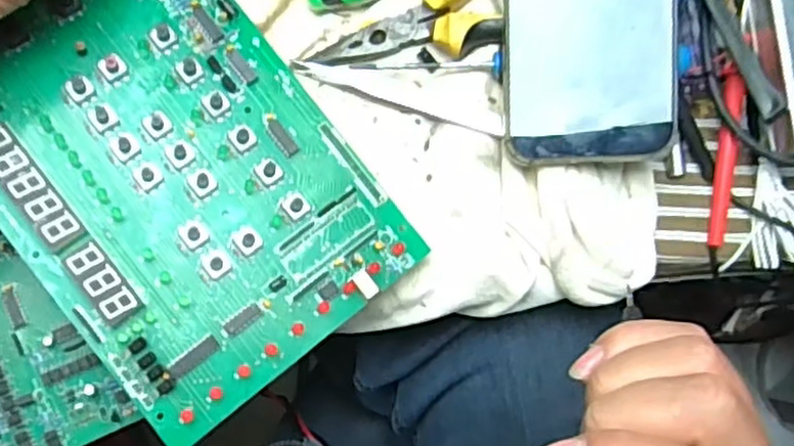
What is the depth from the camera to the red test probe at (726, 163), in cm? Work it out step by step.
Edge pixels: (734, 66), (714, 262)
Real span across the line of sight ≈ 10.0 cm
Apparent span = √((734 − 714)² + (262 − 66)²) = 197 px
Focal length ≈ 710 px
Depth = focal length × real span / apparent span = 710 × 10.0 / 197 = 36.0 cm
